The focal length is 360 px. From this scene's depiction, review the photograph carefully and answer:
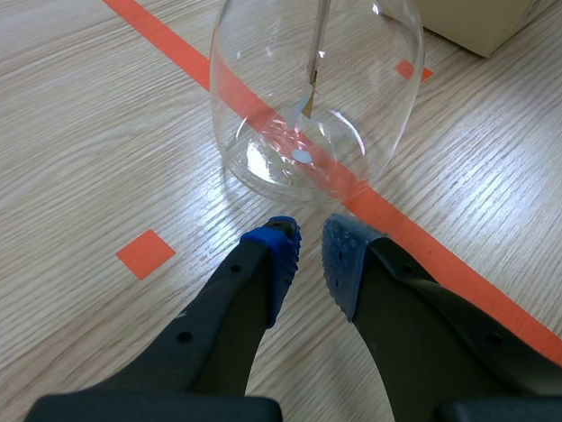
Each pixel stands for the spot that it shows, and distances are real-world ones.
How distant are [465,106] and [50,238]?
0.834 ft

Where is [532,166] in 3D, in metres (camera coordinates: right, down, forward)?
(0.148, -0.026, 0.206)

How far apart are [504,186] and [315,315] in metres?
0.133

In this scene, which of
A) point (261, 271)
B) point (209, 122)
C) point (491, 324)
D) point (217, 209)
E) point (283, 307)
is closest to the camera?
point (491, 324)

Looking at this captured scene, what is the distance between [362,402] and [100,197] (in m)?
0.158

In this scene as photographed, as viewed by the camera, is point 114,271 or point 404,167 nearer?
point 114,271

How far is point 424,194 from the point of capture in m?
0.192

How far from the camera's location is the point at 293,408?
0.136m

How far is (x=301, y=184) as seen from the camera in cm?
19.0

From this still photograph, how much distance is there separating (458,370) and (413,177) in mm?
149

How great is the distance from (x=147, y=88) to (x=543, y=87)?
27.0 cm

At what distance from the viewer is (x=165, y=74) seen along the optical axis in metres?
0.237

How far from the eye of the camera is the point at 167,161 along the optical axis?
0.648ft

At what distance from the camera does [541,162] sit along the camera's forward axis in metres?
0.208

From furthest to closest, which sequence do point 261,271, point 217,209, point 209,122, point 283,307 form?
point 209,122, point 217,209, point 283,307, point 261,271

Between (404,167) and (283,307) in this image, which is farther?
(404,167)

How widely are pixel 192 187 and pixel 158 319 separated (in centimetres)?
7.1

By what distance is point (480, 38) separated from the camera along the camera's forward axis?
0.252m

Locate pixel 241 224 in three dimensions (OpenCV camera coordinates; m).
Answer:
(-0.020, 0.007, 0.178)

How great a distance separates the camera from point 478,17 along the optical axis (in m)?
0.245

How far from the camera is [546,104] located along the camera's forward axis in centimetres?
23.6

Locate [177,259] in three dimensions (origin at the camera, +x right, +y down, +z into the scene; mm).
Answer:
(-49, 23, 167)

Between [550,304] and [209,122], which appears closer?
[550,304]
